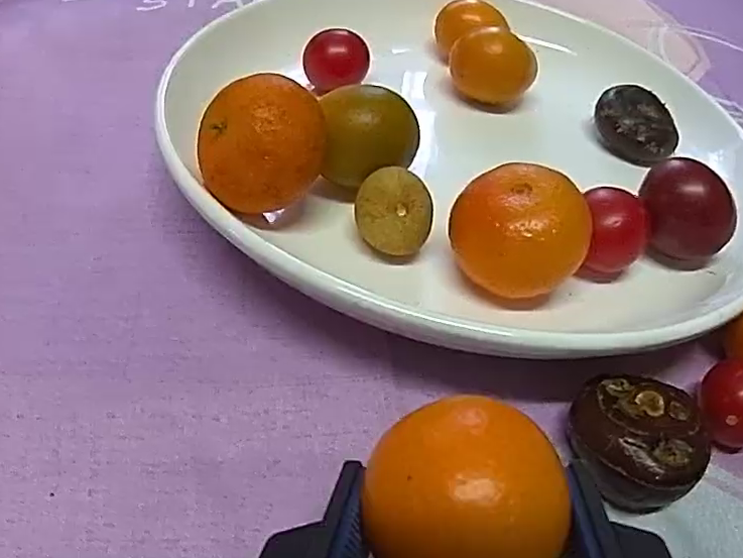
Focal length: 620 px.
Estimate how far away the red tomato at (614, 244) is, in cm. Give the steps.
Real size: about 3.0 cm
Edges: (613, 275), (618, 188)
Size in pixels = sqrt((618 - 613)^2 + (275 - 188)^2) = 87 px
Depth = focal length * real size / size in pixels = 620 * 3.0 / 87 = 21.4 cm
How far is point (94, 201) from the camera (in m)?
0.198
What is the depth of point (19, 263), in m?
0.173
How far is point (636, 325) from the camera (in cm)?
20.1
